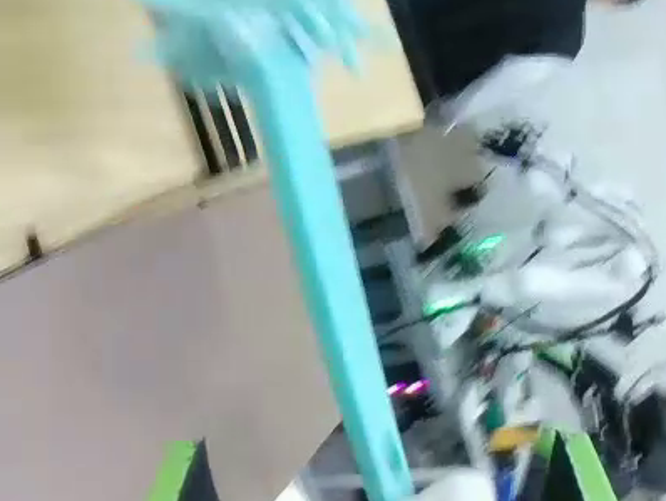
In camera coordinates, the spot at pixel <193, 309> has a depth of 775 mm.
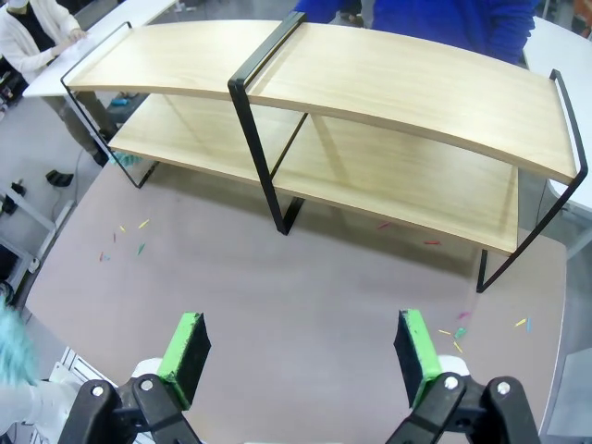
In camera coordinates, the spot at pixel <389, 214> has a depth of 471 mm.
